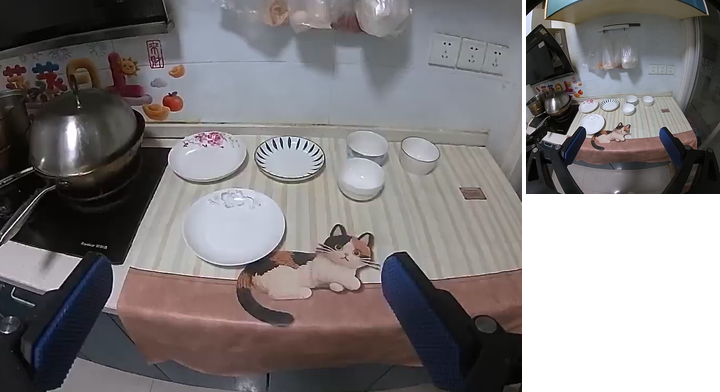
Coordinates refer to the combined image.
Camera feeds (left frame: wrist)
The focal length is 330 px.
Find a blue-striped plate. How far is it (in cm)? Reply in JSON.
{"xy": [289, 159], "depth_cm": 85.2}
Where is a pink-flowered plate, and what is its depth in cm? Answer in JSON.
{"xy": [207, 156], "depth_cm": 87.3}
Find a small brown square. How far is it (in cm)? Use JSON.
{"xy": [471, 194], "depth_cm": 71.1}
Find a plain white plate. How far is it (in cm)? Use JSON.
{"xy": [234, 234], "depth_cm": 66.2}
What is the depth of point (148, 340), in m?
0.56
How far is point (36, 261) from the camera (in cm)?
59.3
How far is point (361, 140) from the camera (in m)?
0.83
